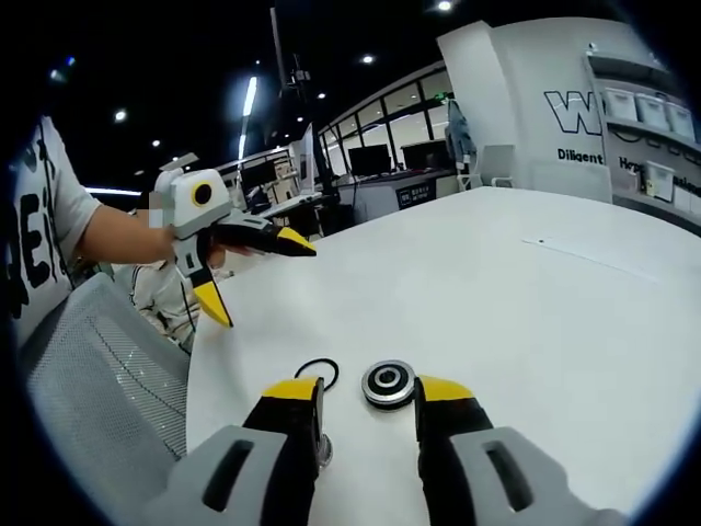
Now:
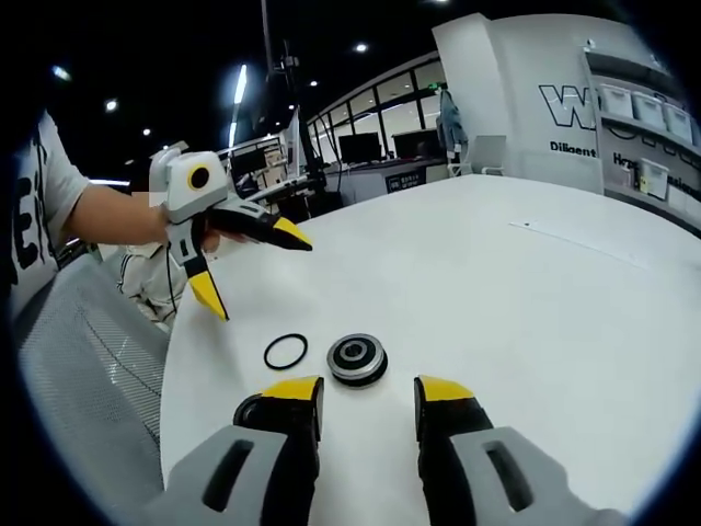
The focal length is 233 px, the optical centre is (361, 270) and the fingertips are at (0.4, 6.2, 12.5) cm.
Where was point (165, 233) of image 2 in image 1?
[172, 249]
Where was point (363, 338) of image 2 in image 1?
[393, 364]
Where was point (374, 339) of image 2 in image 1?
[404, 365]
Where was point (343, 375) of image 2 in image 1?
[375, 399]
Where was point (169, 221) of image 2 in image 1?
[175, 237]
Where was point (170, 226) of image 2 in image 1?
[176, 241]
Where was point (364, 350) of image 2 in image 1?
[397, 377]
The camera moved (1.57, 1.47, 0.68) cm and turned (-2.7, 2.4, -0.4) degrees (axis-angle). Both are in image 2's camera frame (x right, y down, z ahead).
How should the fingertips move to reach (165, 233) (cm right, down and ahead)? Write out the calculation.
In image 1: (172, 249)
Lens distortion: too large to triangulate
Depth by eye ≈ 18.6 cm
Right of the camera ≈ -21.4 cm
Down from the camera ≈ -4.0 cm
From the fingertips = (right, down, depth) - fingertips = (-21.4, -4.0, 18.6) - (0.4, 6.2, 12.5) = (-21.8, -10.2, 6.1) cm
Between the fingers? no
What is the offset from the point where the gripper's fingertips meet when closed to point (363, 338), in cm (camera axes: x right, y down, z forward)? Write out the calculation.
In image 1: (393, 364)
Lens distortion: too large to triangulate
Depth by eye ≈ 17.2 cm
Right of the camera = (x - centre x) · depth / focal length = (363 - 361) · 17.2 / 233 = 0.1 cm
Down from the camera = (y - centre y) · depth / focal length = (338 - 270) · 17.2 / 233 = 5.0 cm
From the fingertips = (right, down, depth) - fingertips = (0.1, 5.0, 17.2) - (0.4, 6.2, 12.5) = (-0.3, -1.2, 4.7) cm
Between the fingers? no
